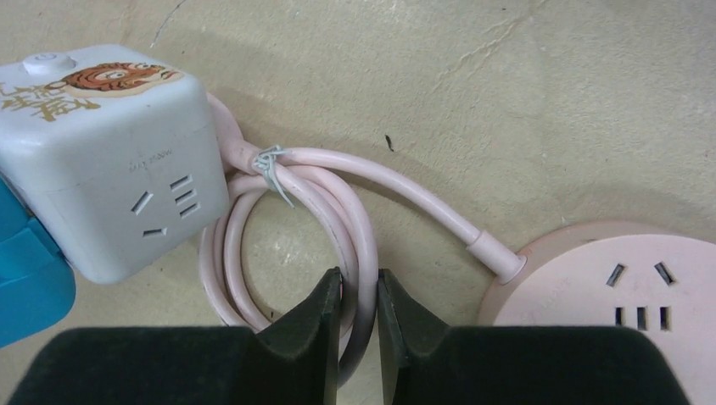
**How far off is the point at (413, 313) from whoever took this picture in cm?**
9

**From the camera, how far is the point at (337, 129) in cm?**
16

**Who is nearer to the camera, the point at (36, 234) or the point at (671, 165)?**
point at (36, 234)

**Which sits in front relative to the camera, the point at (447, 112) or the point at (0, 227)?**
point at (0, 227)

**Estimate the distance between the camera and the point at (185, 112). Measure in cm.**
12

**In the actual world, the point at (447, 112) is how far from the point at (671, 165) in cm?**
8

